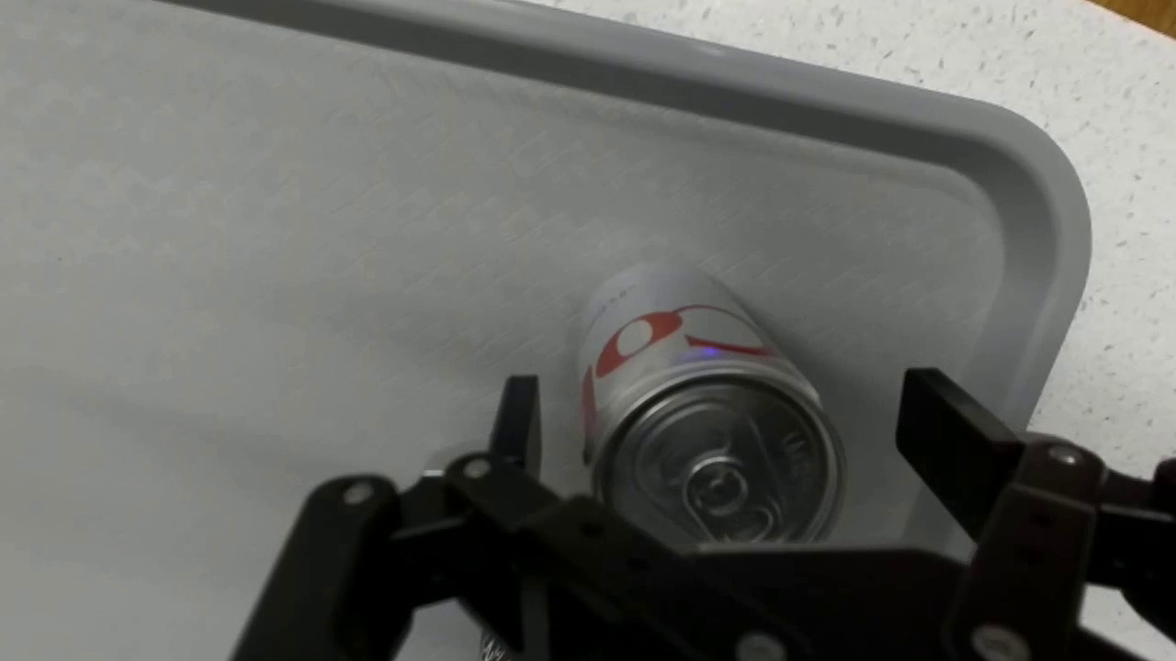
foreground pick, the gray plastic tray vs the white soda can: The white soda can.
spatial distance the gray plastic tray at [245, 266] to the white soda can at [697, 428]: 170 mm.
